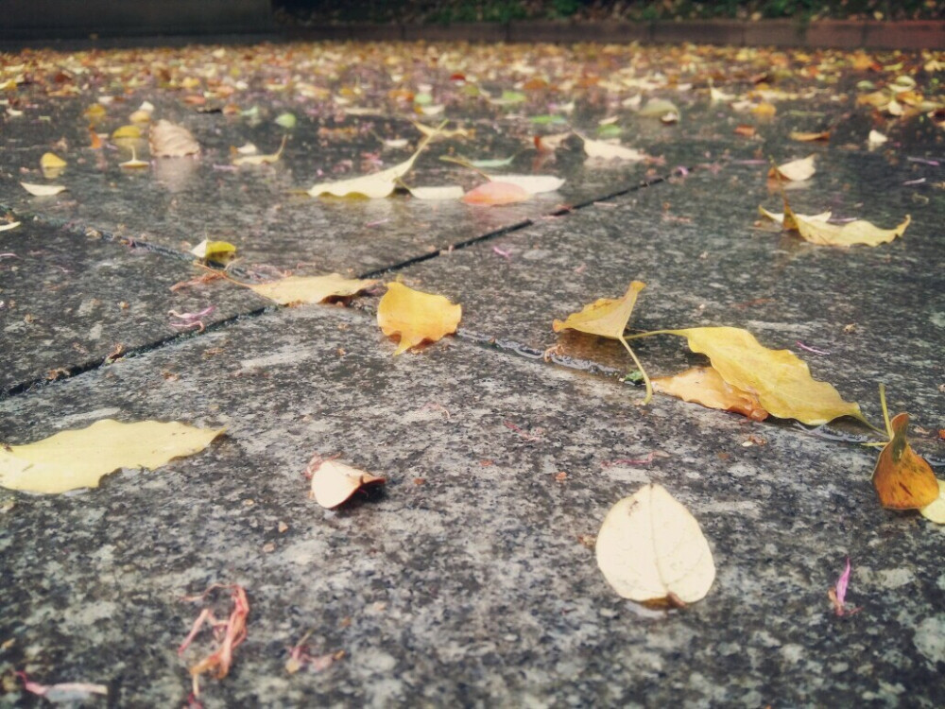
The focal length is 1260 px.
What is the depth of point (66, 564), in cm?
34.4
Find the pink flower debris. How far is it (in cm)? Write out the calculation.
Pixel: (221, 634)
Opposite edges: (196, 697), (237, 585)
Apparent span = sqrt((237 - 196)^2 + (697 - 585)^2) = 119 px
Actual span ≈ 3.0 cm
Depth = focal length * actual span / apparent span = 1260 * 3.0 / 119 = 31.8 cm
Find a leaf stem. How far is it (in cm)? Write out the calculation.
Pixel: (641, 371)
Opposite edges: (622, 337), (651, 398)
Apparent span = sqrt((651 - 622)^2 + (398 - 337)^2) = 68 px
Actual span ≈ 2.2 cm
Depth = focal length * actual span / apparent span = 1260 * 2.2 / 68 = 40.8 cm
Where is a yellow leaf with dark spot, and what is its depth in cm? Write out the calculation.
Pixel: (416, 316)
Opposite edges: (377, 311), (458, 321)
Apparent span = sqrt((458 - 377)^2 + (321 - 311)^2) = 82 px
Actual span ≈ 3.1 cm
Depth = focal length * actual span / apparent span = 1260 * 3.1 / 82 = 47.6 cm
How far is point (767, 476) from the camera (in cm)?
38.3
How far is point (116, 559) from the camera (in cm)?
34.6
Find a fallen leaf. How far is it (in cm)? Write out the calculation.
Pixel: (767, 374)
Opposite edges: (635, 335), (864, 420)
Apparent span = sqrt((864 - 635)^2 + (420 - 335)^2) = 244 px
Actual span ≈ 8.2 cm
Depth = focal length * actual span / apparent span = 1260 * 8.2 / 244 = 42.3 cm
